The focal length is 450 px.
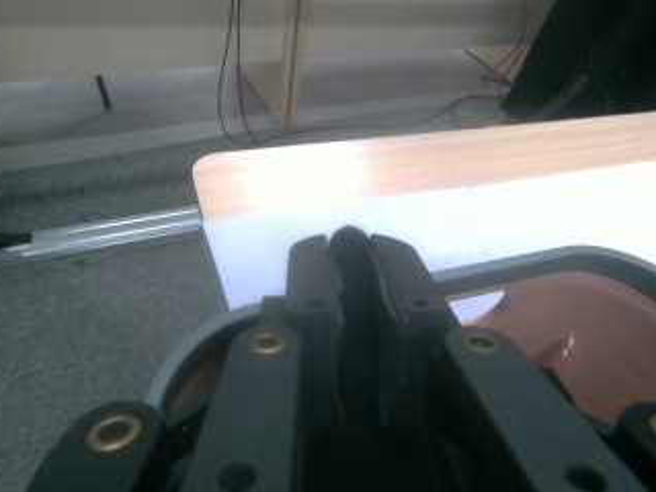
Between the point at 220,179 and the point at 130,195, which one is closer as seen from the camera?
the point at 220,179

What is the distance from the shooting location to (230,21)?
1205mm

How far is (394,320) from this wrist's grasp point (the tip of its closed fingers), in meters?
0.035

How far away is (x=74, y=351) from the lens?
2.899 feet

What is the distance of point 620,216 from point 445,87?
1.777 m

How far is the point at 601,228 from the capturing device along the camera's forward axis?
13.15 inches

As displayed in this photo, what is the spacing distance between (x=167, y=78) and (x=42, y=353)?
118.6 centimetres

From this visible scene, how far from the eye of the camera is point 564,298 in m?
0.188

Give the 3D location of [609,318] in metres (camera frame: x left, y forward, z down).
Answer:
(-0.116, 0.188, 0.030)

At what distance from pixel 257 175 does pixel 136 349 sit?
0.713 meters

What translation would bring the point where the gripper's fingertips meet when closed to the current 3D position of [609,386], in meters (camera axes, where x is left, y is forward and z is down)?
(-0.115, 0.082, 0.054)

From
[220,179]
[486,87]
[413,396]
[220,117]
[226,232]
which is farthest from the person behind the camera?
[486,87]

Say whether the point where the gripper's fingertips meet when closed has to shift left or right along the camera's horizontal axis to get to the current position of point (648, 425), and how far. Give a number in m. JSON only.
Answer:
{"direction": "right", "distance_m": 0.036}

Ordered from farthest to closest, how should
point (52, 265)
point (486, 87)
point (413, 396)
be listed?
point (486, 87)
point (52, 265)
point (413, 396)

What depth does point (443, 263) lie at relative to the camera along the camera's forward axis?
0.283 m

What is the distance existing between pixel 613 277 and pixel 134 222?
1.124 m

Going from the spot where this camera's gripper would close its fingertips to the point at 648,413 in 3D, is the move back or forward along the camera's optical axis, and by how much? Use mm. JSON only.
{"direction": "back", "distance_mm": 53}

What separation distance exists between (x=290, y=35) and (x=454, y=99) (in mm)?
857

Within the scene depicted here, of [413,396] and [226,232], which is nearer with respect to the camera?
[413,396]

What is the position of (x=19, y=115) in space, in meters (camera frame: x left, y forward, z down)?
(1.007, 1.383, -0.425)

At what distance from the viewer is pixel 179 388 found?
0.101m

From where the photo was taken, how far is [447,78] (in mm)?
2024

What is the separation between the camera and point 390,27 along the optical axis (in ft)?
4.812

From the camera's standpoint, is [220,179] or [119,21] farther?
[119,21]

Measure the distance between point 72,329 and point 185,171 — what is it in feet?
1.902

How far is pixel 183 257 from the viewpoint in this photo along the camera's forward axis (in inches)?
43.46

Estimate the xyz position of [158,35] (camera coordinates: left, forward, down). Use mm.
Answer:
(451, 1152, -560)
